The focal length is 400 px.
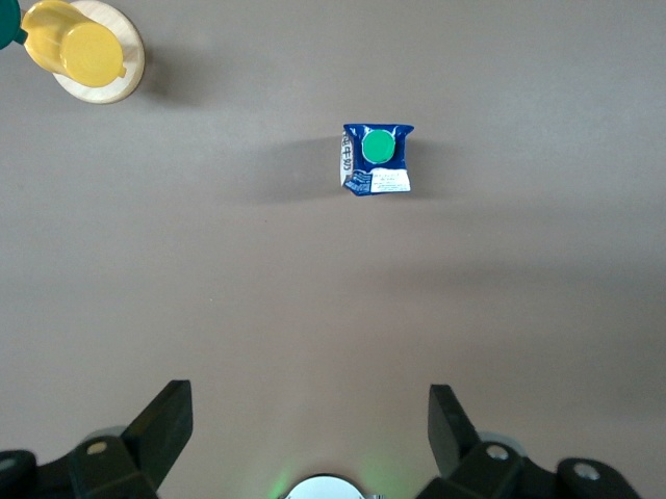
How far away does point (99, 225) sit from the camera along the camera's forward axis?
2.004 feet

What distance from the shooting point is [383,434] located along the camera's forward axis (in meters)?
0.689

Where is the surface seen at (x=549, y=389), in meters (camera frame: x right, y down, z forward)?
(0.358, 0.227, 0.670)

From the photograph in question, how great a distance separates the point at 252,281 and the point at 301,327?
10.8cm

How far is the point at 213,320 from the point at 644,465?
78.2 cm

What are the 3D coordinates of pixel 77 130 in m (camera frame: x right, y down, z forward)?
(-0.376, -0.180, 0.580)

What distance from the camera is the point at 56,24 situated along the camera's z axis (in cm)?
41.3

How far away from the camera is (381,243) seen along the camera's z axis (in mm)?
617

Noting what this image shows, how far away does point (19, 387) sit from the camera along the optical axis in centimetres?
67.0

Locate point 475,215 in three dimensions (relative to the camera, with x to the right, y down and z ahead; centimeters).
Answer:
(20.9, -5.8, 60.7)

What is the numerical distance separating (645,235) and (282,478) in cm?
71.9

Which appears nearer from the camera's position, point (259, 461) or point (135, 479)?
point (135, 479)

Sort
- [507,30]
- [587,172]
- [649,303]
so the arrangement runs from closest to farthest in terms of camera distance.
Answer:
[507,30], [587,172], [649,303]

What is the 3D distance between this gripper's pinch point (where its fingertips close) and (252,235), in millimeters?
474

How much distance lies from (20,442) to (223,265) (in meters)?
0.486

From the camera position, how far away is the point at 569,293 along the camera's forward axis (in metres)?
0.634

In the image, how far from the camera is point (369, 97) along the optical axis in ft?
1.869

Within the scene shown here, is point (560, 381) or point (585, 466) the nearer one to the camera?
point (585, 466)

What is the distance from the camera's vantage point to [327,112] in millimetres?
574

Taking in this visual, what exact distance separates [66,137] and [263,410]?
0.521 metres

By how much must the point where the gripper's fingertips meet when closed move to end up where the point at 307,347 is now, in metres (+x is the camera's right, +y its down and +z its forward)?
(-0.036, 0.090, 0.491)

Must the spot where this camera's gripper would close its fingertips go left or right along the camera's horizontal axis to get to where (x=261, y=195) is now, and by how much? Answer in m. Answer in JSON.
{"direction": "left", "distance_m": 0.101}

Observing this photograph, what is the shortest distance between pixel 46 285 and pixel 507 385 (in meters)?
0.763

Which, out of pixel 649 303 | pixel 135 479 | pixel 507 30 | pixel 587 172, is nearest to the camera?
pixel 135 479

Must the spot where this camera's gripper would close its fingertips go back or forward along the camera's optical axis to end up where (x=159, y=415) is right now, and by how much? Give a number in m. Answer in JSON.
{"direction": "back", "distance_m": 0.042}

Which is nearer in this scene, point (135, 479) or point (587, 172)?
point (135, 479)

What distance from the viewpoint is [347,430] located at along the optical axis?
688mm
